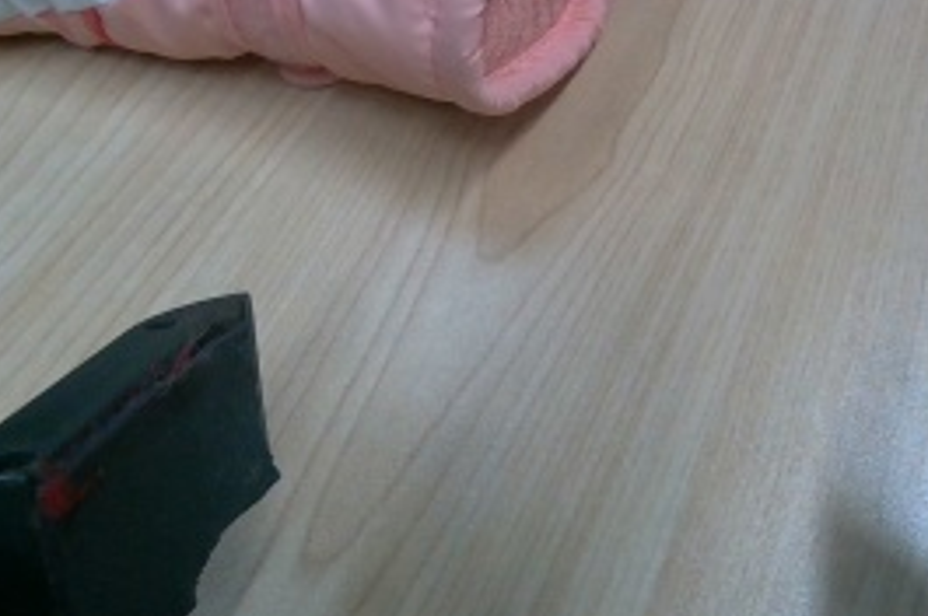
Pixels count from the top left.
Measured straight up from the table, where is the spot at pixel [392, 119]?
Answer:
approx. 0.000 meters
